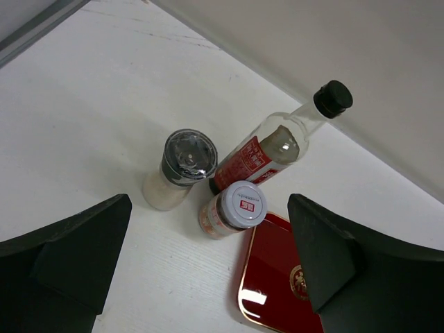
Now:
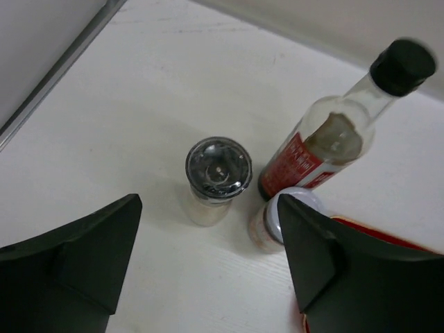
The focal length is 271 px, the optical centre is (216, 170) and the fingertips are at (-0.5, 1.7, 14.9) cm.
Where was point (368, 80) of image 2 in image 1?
[310, 104]
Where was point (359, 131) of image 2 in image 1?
[297, 141]
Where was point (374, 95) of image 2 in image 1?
[313, 115]
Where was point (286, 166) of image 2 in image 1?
[240, 163]
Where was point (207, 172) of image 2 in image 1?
[180, 157]
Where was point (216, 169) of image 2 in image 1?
[188, 156]
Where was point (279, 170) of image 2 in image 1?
[233, 166]
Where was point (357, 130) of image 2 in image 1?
[296, 141]
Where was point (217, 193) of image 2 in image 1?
[189, 174]
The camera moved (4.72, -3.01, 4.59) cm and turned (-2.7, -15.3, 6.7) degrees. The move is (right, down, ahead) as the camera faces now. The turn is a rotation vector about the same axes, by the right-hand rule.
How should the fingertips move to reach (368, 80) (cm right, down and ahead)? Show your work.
In image 1: (310, 104)
Lens distortion: small
Corrected for the turn = (310, 104) rotated by (2.7, 15.3, -6.7) degrees = (393, 63)
Parallax in x = 393 - 368 = 25 px
Pixels from centre = 393 - 216 = 177 px
Depth = (focal length × move right - pixels from centre × move ahead) / parallax = (271 × 4.72 - 177 × 4.59) / 25 = (1279.12 - 812.43) / 25 = 466.69 / 25 = 18.7 cm
Right of the camera = (x - centre x) × depth / focal length = (368 - 216) × 18.7 / 271 = 10.5 cm
Down from the camera = (y - centre y) × depth / focal length = (80 - 170) × 18.7 / 271 = -6.2 cm
From the fingertips = (right, down, depth) - fingertips = (10.5, -6.2, 18.7) - (-0.5, 1.7, 14.9) = (11.0, -7.9, 3.8) cm
Between the fingers? no
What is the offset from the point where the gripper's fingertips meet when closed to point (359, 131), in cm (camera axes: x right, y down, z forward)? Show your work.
In image 1: (297, 141)
Lens distortion: small
Corrected for the turn = (297, 141) rotated by (2.7, 15.3, -6.7) degrees = (380, 108)
Parallax in y = 108 - 131 = -23 px
Pixels from centre = 108 - 170 = -62 px
Depth = (focal length × move down - pixels from centre × move ahead) / parallax = (271 × (-3.01) - (-62) × 4.59) / (-23) = (-815.71 - (-284.58)) / (-23) = -531.13 / (-23) = 23.1 cm
Right of the camera = (x - centre x) × depth / focal length = (359 - 216) × 23.1 / 271 = 12.2 cm
Down from the camera = (y - centre y) × depth / focal length = (131 - 170) × 23.1 / 271 = -3.3 cm
From the fingertips = (right, down, depth) - fingertips = (12.2, -3.3, 23.1) - (-0.5, 1.7, 14.9) = (12.7, -5.0, 8.2) cm
Between the fingers? no
